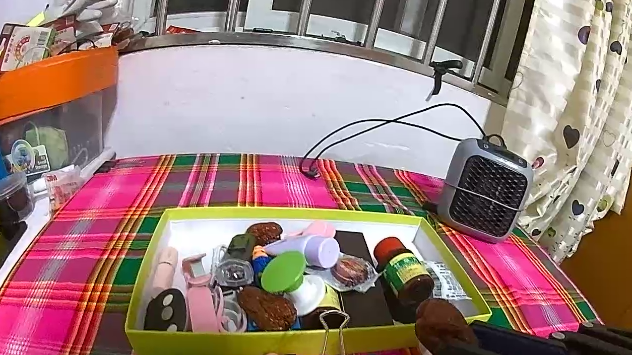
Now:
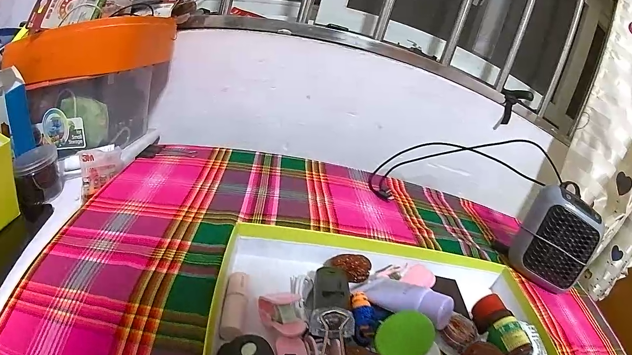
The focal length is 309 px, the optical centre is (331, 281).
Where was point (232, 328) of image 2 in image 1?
[159, 287]
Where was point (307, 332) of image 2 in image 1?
[215, 283]
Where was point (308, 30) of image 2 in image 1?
[235, 37]
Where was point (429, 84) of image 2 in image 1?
[356, 68]
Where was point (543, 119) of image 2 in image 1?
[478, 85]
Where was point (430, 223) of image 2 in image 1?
[356, 193]
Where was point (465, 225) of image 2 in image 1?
[396, 192]
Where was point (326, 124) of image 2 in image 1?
[262, 120]
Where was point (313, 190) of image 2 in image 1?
[245, 178]
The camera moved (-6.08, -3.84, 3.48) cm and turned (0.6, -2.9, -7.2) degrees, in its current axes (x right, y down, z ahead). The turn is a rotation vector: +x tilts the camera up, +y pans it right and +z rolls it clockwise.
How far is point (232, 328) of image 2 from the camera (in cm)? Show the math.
In image 1: (159, 287)
Lens distortion: too large to triangulate
Depth ≈ 18.6 cm
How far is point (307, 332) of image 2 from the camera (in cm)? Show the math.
In image 1: (215, 283)
Lens distortion: too large to triangulate
Depth ≈ 18.7 cm
